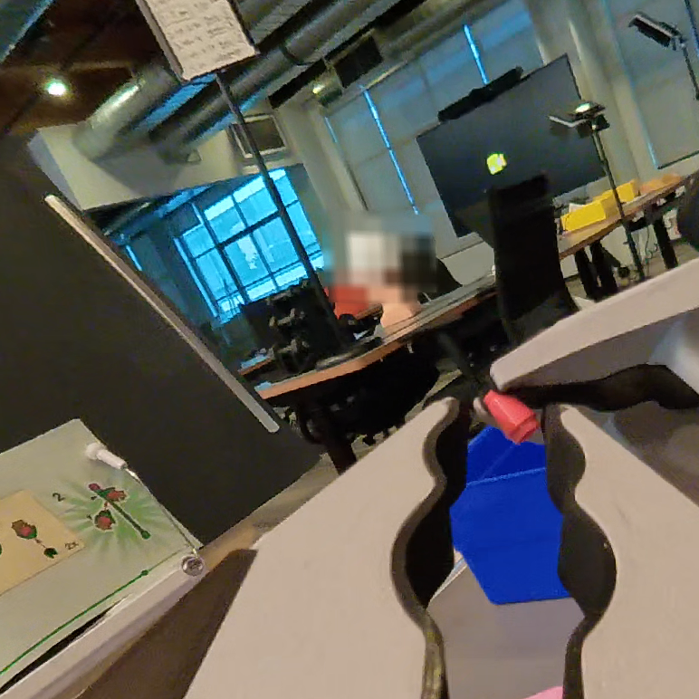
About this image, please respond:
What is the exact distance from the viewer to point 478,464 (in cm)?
55.0

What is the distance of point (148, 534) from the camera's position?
43.6 cm

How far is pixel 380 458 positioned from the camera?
0.115 metres

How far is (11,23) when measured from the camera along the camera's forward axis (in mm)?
4425

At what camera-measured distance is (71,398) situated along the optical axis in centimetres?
47.8
